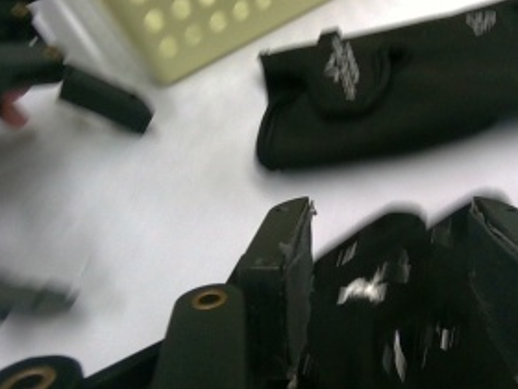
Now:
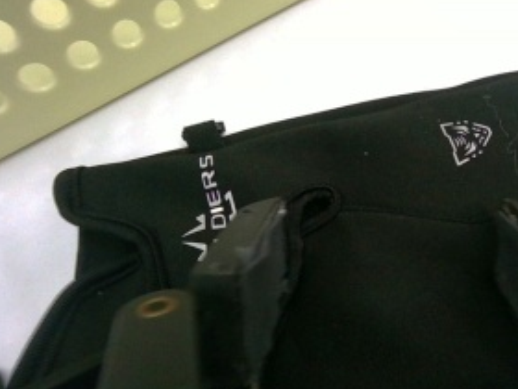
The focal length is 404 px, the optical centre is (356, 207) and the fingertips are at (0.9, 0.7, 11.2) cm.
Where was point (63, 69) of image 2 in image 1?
[252, 6]
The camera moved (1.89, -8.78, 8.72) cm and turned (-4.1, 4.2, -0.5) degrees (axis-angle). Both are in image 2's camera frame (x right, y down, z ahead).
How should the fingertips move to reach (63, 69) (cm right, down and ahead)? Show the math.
Match in image 1: (252, 6)
Lens distortion: small
With the camera's turn undone = (252, 6) rotated by (4.1, -4.2, 0.5) degrees = (217, -38)
Shift in x = 217 - 63 = 154 px
Pixels from centre = 217 - 356 = -139 px
Depth = (focal length * move right - pixels from centre * move ahead) / shift = (404 * 1.89 - (-139) * 8.72) / 154 = (763.56 - (-1212.08)) / 154 = 1975.64 / 154 = 12.8 cm
Right of the camera = (x - centre x) * depth / focal length = (63 - 356) * 12.8 / 404 = -9.3 cm
Down from the camera = (y - centre y) * depth / focal length = (69 - 207) * 12.8 / 404 = -4.4 cm
Offset = (right, down, depth) - fingertips = (-9.3, -4.4, 12.8) - (0.9, 0.7, 11.2) = (-10.2, -5.1, 1.6) cm
Between the fingers? no
